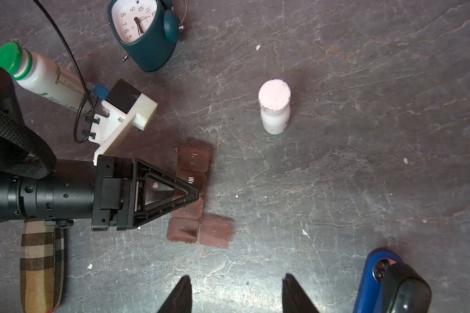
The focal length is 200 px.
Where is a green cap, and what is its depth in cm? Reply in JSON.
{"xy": [10, 52], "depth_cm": 24.7}
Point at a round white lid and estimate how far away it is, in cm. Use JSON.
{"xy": [274, 93], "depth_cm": 20.1}
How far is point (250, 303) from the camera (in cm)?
25.4
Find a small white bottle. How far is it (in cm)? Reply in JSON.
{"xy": [36, 72], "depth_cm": 26.2}
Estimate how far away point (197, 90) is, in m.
0.304
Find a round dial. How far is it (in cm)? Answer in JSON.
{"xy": [133, 14], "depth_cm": 28.9}
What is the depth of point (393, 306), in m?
0.174
